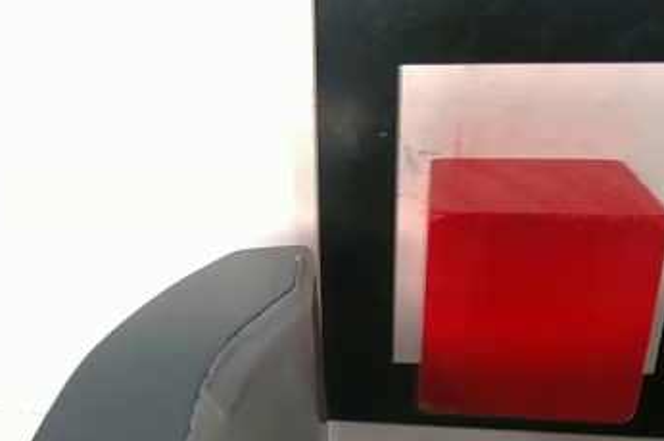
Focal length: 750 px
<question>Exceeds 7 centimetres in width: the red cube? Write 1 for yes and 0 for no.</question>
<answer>0</answer>
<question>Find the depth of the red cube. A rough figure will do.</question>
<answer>13 centimetres</answer>
